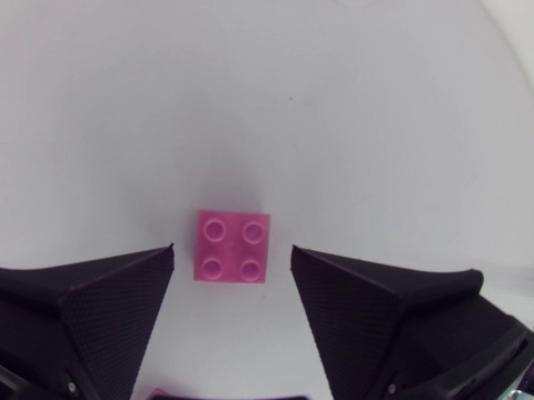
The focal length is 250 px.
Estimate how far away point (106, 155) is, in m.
0.120
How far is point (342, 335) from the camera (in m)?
0.064
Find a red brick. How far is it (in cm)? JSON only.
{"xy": [233, 247], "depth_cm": 10.3}
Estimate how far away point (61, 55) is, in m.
0.121
